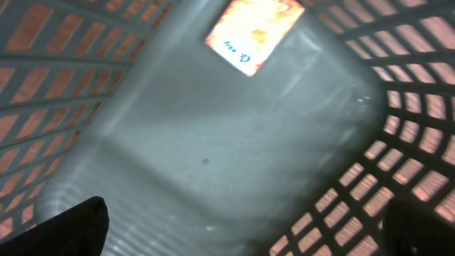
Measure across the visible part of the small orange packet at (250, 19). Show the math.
Real span ≈ 5.5 cm
Edge pixels: (229, 3), (278, 42)
Span in the image = √((278 - 229)² + (42 - 3)²) = 63 px
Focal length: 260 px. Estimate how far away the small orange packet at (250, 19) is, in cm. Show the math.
Distance = focal length × real span / span in the image = 260 × 5.5 / 63 = 22.7 cm
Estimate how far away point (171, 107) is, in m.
0.27
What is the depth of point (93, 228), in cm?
8.3
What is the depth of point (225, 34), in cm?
23.2
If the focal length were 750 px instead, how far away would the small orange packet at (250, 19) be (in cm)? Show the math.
Distance = focal length × real span / span in the image = 750 × 5.5 / 63 = 65.5 cm
